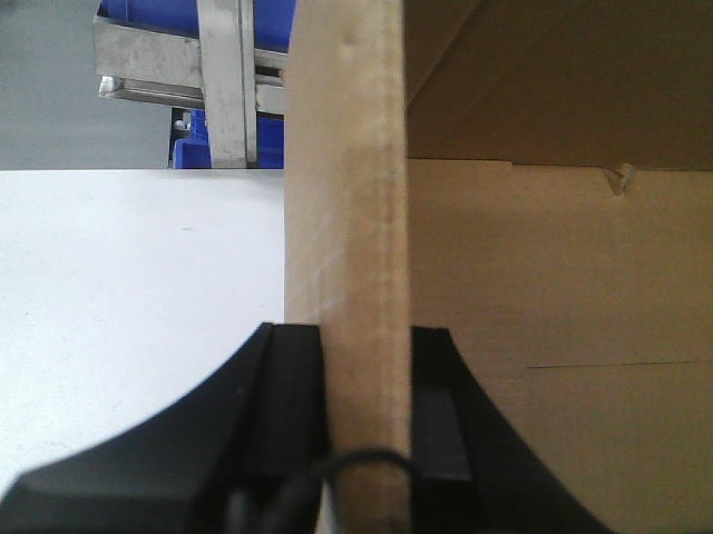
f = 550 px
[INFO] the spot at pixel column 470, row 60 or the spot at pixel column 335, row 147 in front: the spot at pixel column 335, row 147
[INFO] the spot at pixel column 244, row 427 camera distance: 78 mm
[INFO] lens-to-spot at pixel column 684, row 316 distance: 366 mm
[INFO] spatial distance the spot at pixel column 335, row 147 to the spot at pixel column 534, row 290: 279 mm
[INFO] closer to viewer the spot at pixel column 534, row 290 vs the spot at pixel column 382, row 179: the spot at pixel column 382, row 179
